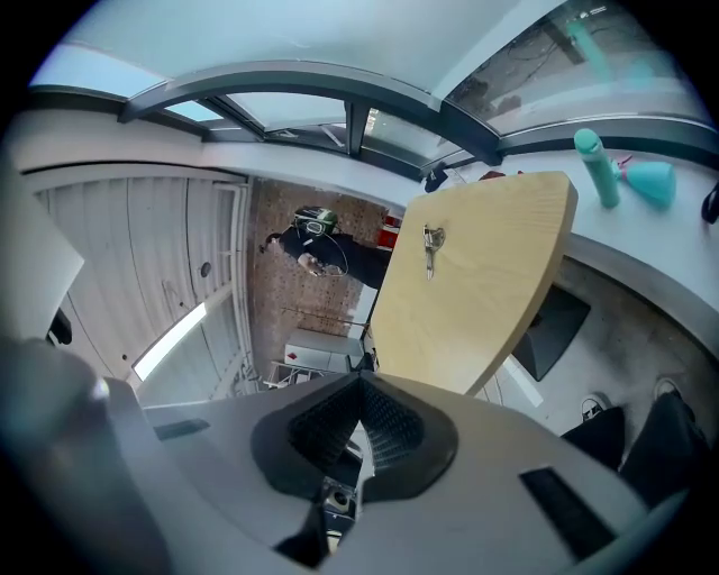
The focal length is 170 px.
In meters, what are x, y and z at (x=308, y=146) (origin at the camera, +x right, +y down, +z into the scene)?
(-0.464, -1.220, 1.184)

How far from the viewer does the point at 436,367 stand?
0.296 metres

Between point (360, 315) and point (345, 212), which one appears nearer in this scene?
point (345, 212)

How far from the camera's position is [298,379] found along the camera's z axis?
370.4 centimetres

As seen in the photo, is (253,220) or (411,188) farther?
(253,220)

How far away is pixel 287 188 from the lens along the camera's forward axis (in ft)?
7.500

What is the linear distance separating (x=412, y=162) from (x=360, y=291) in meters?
2.236

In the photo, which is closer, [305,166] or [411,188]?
[305,166]

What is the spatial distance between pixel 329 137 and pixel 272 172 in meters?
0.638

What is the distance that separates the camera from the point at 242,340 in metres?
2.969

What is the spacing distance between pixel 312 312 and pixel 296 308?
0.342 meters

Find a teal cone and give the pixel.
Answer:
(649, 179)

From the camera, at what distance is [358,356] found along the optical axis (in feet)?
10.284

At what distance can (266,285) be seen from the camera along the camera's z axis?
2926 millimetres

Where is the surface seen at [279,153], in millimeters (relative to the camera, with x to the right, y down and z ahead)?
(-740, -1201, 1195)

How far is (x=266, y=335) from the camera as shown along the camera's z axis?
11.191 ft

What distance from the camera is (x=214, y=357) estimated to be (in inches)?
98.22

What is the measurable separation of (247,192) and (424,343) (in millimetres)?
3010
